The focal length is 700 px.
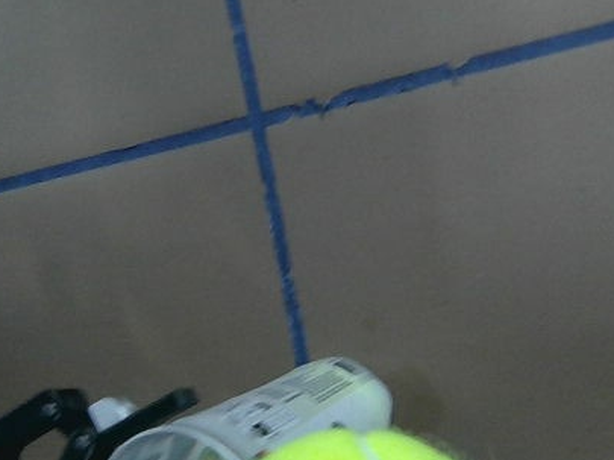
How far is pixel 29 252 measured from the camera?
0.522 meters

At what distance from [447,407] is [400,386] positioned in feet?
0.103

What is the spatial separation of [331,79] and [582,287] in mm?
197

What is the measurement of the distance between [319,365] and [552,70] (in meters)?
0.214

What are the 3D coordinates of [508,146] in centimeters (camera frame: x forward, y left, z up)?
(41.7, -11.8, 4.9)

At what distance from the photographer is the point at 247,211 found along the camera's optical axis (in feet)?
1.536

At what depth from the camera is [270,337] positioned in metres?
0.465

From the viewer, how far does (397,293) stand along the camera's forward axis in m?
0.438

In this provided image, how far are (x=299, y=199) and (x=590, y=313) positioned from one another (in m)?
0.189

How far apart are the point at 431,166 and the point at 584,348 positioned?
139 millimetres

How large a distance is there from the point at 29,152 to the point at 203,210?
148mm

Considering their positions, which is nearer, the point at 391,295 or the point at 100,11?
the point at 391,295

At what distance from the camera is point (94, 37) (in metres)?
0.501

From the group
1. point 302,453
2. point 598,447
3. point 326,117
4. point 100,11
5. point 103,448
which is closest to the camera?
point 302,453

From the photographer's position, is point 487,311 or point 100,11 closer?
point 487,311

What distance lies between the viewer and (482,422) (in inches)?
16.67

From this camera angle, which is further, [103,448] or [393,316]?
[393,316]

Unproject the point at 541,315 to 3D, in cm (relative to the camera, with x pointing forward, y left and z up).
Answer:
(41.2, -13.8, -5.0)

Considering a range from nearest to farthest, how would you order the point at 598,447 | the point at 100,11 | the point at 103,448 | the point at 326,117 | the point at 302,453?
the point at 302,453 < the point at 103,448 < the point at 598,447 < the point at 326,117 < the point at 100,11

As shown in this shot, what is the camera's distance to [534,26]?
1.353 ft

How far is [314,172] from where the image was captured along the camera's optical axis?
0.454 m

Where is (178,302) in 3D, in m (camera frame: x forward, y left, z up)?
(0.485, 0.090, -0.051)

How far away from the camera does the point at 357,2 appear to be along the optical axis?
44.4cm
